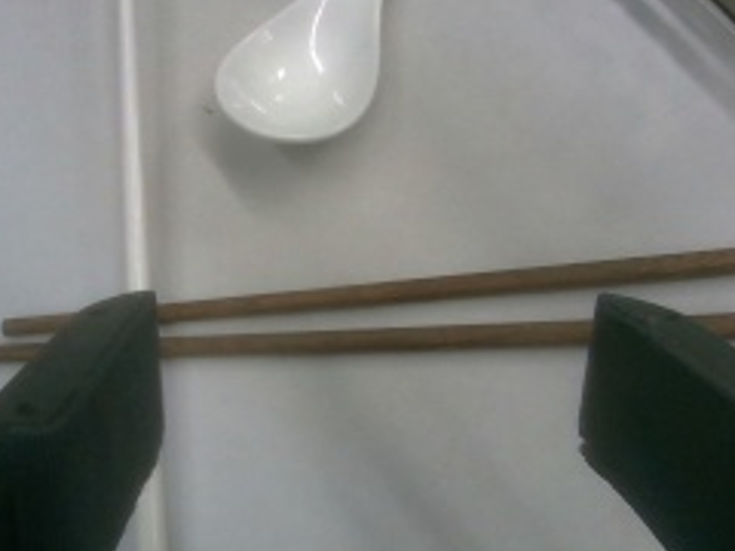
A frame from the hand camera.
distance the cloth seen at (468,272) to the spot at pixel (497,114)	No cloth visible.
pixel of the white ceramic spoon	(307,59)
